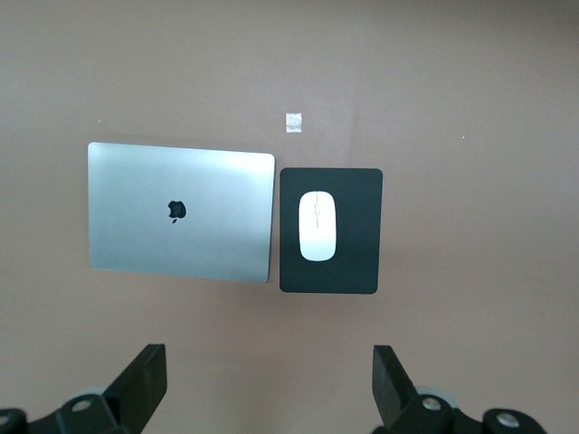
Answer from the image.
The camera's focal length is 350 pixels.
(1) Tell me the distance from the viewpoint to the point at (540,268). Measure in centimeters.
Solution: 56.8 centimeters
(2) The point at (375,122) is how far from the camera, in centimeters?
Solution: 54.5 centimeters
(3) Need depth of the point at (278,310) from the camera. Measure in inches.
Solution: 23.5 inches
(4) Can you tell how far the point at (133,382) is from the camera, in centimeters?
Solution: 12.1 centimeters
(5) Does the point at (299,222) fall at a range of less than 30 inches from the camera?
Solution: yes
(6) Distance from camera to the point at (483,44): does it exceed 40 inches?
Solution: no
